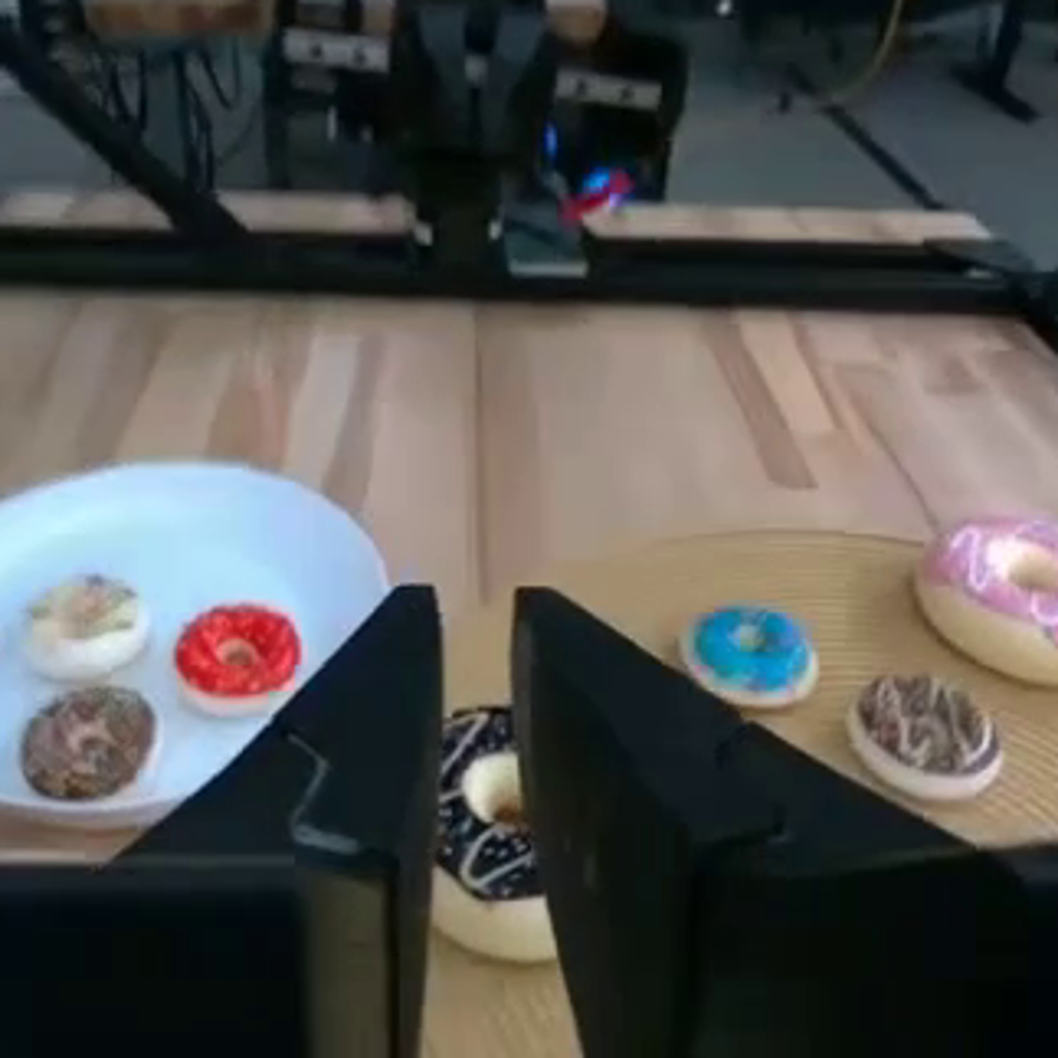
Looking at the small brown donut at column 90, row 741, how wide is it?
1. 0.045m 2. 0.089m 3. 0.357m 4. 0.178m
1.
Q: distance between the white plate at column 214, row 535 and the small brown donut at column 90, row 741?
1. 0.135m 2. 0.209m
1.
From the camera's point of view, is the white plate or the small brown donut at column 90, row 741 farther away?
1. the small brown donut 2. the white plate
2.
